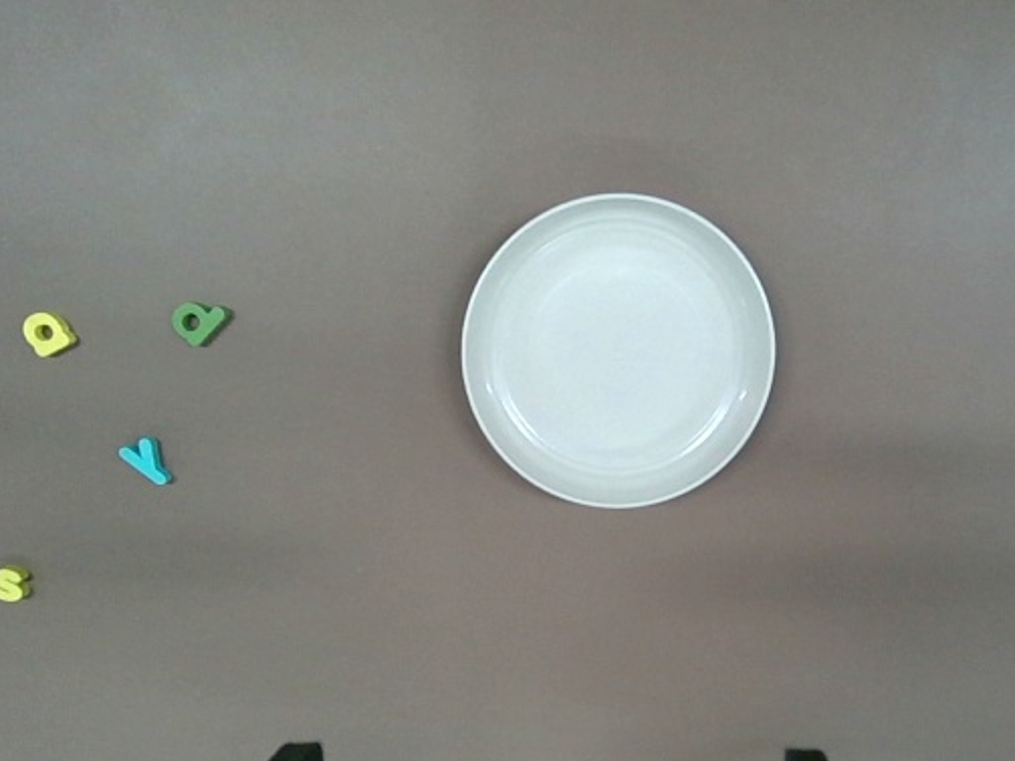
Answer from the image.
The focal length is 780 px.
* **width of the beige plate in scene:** 20 centimeters
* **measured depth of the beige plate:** 51 centimeters
